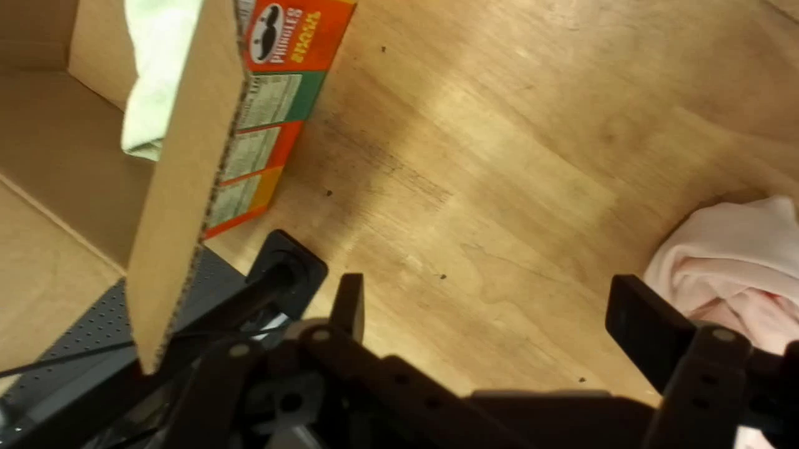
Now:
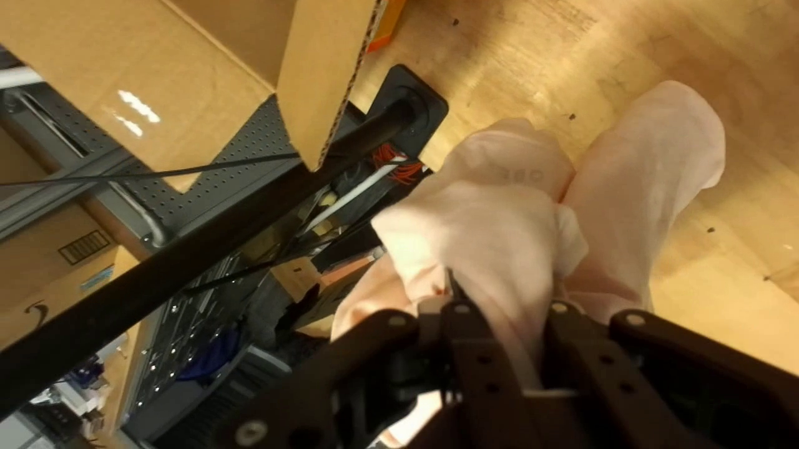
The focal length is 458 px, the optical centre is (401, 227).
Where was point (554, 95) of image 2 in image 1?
[424, 257]
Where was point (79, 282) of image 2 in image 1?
out of view
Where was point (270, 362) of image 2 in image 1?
out of view
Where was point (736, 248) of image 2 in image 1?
hidden
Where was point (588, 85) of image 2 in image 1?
[454, 249]
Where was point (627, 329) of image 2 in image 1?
on the gripper
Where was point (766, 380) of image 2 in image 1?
on the gripper
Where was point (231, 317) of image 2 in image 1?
out of view
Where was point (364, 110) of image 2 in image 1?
[245, 272]
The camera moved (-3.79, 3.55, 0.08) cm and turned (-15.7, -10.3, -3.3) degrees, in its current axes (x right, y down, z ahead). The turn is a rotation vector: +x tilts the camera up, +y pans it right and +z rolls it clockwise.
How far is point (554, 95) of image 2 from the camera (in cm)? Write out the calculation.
Same point in image 1: (424, 257)
Lens distortion: small
Corrected for the turn = (424, 257) rotated by (15.7, 10.3, 3.3) degrees = (512, 133)
Parallax in x = 512 - 554 = -42 px
Pixels from centre = 512 - 401 = 111 px
Depth = (focal length * move right - pixels from centre * move ahead) / parallax = (458 * (-3.79) - 111 * 0.08) / (-42) = (-1735.82 - 8.88) / (-42) = -1744.7 / (-42) = 41.5 cm
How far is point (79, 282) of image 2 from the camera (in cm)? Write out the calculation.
Same point in image 1: out of view, so can't triangulate
Depth by eye ≈ 89.2 cm
